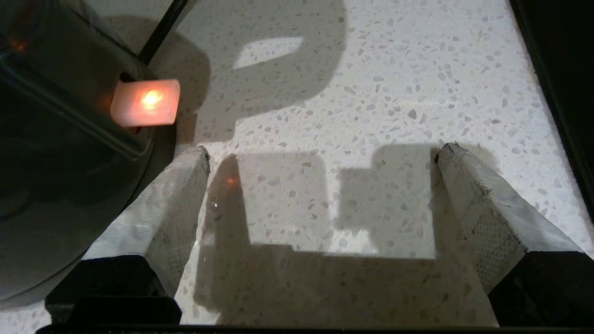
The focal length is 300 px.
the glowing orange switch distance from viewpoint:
4.4 in
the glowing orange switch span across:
0.7 in
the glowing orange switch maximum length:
0.9 in
